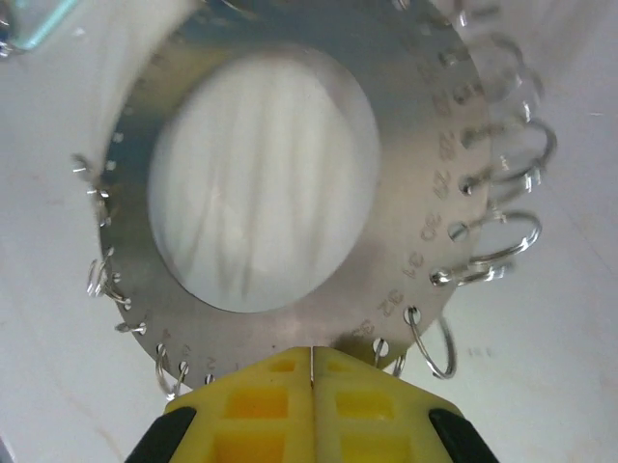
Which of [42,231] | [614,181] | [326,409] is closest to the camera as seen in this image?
[326,409]

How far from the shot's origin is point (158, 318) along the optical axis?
0.146 meters

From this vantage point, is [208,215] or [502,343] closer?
[502,343]

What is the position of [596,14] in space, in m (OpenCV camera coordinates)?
(0.079, -0.060, 0.104)

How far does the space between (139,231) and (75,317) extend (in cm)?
5.9

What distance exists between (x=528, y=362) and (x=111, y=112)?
7.13 inches

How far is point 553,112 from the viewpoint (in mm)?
108

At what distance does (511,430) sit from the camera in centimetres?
11.9

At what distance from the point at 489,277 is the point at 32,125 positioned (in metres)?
0.203

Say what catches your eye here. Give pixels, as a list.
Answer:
- keyring [480,131]

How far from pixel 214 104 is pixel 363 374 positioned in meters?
0.112

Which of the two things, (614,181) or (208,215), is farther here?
(208,215)

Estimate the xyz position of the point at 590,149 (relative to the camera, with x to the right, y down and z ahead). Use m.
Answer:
(0.080, -0.023, 0.106)

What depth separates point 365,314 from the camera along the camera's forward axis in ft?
0.390

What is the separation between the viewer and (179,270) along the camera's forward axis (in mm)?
154

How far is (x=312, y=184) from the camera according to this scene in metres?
0.133

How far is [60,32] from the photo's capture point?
0.164 meters

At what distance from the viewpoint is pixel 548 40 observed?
0.107m
